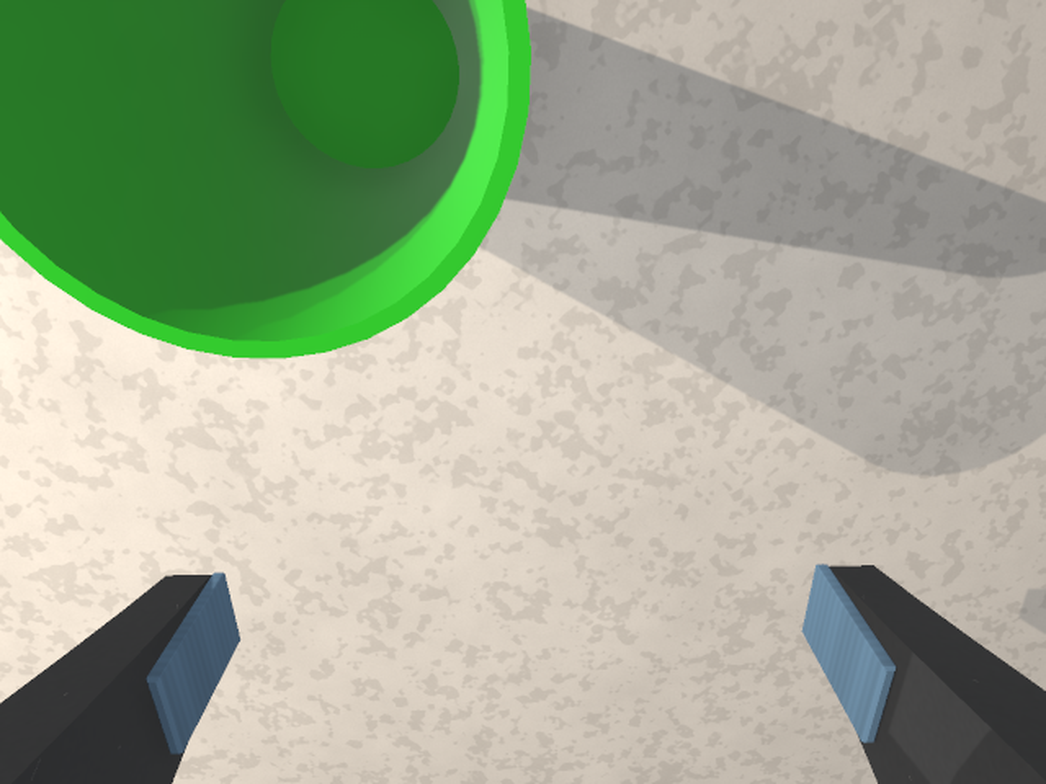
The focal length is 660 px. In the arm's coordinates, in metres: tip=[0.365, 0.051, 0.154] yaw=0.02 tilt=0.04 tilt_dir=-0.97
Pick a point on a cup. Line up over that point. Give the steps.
Cup: at (257, 159)
Going straight down, the gripper lands at: (508, 291)
Error right in the picture ≈ -0.062 m
Error up in the picture ≈ 0.047 m
Picture right, in the arm's axes = (cos(yaw), sin(yaw)) = (cos(0.02), sin(0.02)) = (1.000, 0.020)
Picture up, in the arm's axes = (-sin(yaw), cos(yaw)) = (-0.020, 1.000)
Move = error right × picture right + error up × picture up = -0.062 × (1.000, 0.020) + 0.047 × (-0.020, 1.000) = (-0.063, 0.046) m
Target = tip + move = (0.365, 0.051) + (-0.063, 0.046) = (0.302, 0.097) m
Length of the move = √((-0.063)² + 0.046²) = 0.078 m
Already lined up (within 0.02 m)? 0.078 ≥ 0.02, so no
